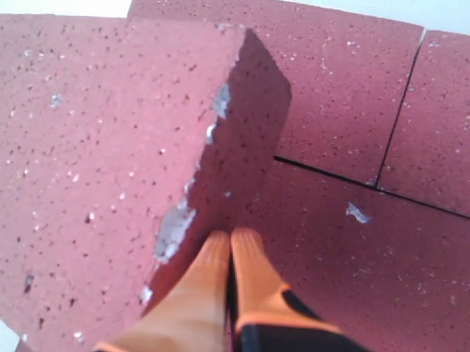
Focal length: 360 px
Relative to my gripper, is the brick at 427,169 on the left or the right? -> With respect to the fingers, the brick at 427,169 is located on the right.
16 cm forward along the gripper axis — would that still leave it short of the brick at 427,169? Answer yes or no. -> no
